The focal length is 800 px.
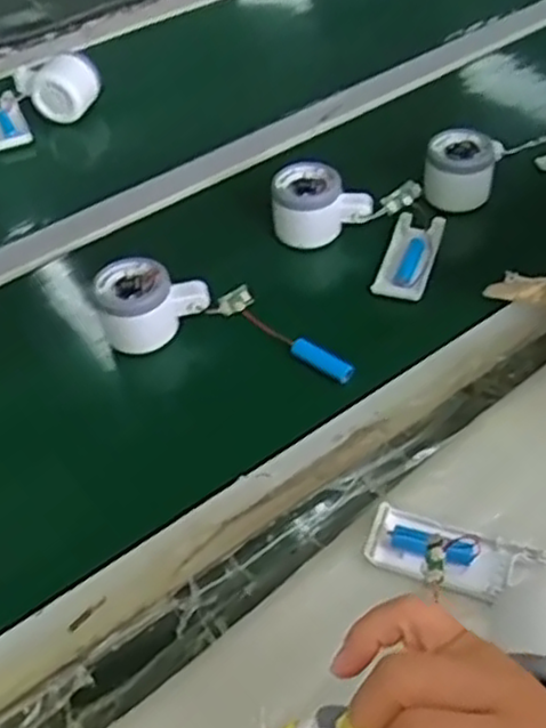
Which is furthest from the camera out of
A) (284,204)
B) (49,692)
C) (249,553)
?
(284,204)

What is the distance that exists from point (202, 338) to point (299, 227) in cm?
12.6

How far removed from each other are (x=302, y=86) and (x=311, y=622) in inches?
55.90

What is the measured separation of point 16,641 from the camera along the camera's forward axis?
0.47 metres

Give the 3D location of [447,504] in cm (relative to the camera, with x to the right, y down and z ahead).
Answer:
(11.1, 9.0, 50.4)

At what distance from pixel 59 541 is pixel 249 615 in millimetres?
199

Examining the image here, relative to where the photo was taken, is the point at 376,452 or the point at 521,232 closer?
the point at 376,452

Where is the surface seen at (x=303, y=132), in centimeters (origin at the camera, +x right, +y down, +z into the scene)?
(3.3, -24.3, 86.0)

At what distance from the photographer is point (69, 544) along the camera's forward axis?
60.4 centimetres

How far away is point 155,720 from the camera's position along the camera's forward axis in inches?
16.74

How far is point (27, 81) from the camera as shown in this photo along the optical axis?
2.846 feet

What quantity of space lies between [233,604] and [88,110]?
0.59 m

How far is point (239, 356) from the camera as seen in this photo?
66.8 centimetres

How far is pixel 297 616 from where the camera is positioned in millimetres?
463

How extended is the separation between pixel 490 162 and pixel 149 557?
0.45m

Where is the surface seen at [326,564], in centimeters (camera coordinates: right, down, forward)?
(3.3, 12.3, 48.4)

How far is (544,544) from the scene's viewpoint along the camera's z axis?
0.47 m

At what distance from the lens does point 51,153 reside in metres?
0.90

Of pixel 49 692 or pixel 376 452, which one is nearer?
pixel 49 692

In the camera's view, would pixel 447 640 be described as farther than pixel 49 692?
No

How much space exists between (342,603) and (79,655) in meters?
0.15

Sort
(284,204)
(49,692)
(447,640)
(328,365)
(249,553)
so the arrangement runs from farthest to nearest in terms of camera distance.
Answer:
(284,204) → (328,365) → (249,553) → (49,692) → (447,640)

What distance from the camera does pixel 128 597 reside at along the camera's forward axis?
0.48 m
